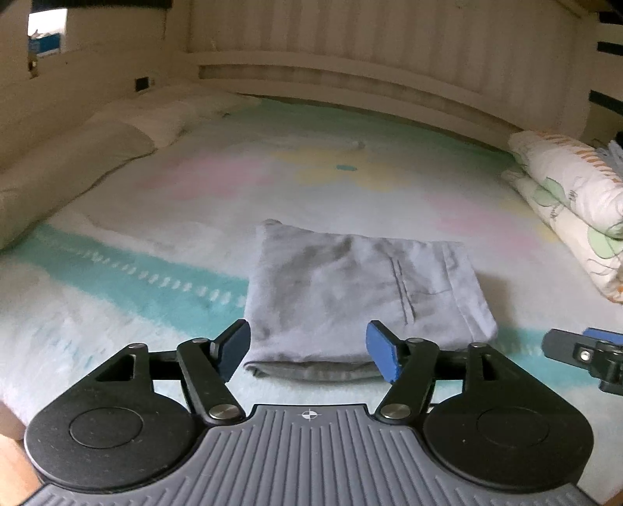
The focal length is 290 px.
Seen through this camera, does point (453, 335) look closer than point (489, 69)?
Yes

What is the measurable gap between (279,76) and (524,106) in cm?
95.9

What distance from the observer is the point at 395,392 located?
70 mm

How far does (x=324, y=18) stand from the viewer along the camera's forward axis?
0.745m

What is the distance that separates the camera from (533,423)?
4.7cm

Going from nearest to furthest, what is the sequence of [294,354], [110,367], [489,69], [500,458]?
1. [500,458]
2. [110,367]
3. [294,354]
4. [489,69]

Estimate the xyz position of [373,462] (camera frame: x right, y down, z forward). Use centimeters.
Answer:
(1.1, 3.8, 4.6)

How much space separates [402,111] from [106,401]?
1074 mm

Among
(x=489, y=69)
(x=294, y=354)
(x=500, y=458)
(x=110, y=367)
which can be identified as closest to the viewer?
(x=500, y=458)

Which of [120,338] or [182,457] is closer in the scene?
[182,457]

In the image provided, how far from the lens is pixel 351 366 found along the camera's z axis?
232 millimetres

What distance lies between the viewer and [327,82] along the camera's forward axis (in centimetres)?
87.6

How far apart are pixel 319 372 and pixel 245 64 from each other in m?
1.080

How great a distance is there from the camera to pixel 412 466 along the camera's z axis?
0.044 m

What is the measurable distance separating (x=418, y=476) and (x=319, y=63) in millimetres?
1092

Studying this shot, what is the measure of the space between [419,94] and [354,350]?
0.983m

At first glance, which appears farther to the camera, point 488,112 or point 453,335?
point 488,112

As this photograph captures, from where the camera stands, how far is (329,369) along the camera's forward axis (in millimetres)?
230

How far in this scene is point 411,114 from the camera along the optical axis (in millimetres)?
886

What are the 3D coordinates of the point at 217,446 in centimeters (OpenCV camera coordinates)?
(-2.1, 3.7, 4.8)

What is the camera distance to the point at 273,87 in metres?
0.893

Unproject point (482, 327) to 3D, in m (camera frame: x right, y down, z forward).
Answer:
(0.167, 0.064, 0.253)

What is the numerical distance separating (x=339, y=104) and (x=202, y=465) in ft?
3.487
